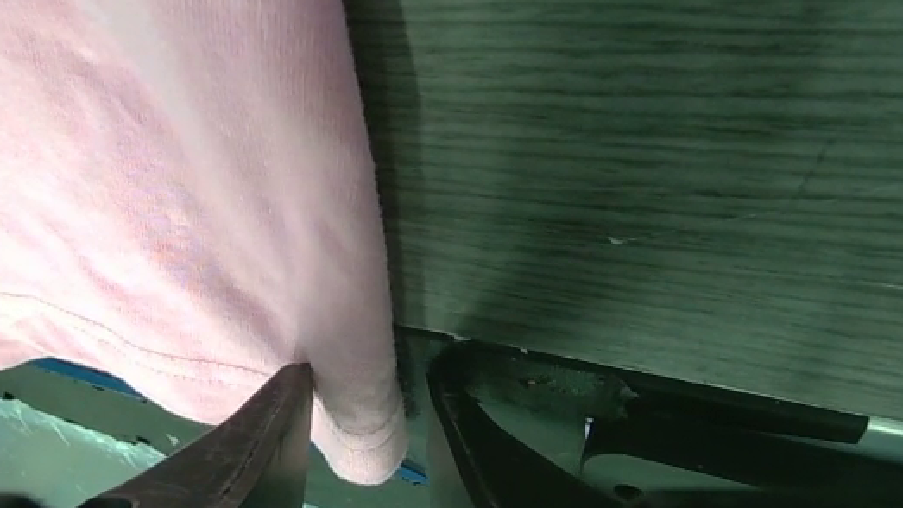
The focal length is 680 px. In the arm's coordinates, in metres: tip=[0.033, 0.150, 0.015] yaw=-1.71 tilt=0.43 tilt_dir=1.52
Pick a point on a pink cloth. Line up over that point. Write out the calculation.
Pink cloth: at (95, 156)
Where the gripper would land: (364, 384)
Offset right in the image ≈ -0.052 m
Offset up in the image ≈ 0.048 m
Image right, in the arm's axes = (cos(yaw), sin(yaw)) = (cos(-1.71), sin(-1.71)) = (-0.139, -0.990)
Image up, in the arm's axes = (-sin(yaw), cos(yaw)) = (0.990, -0.139)
Move = offset right × image right + offset up × image up = -0.052 × (-0.139, -0.990) + 0.048 × (0.990, -0.139) = (0.055, 0.045) m
New position = tip + move = (0.033, 0.150) + (0.055, 0.045) = (0.088, 0.195) m
Length of the move = √(0.055² + 0.045²) = 0.071 m
Lined up before the move (within 0.02 m)? 0.071 ≥ 0.02, so no
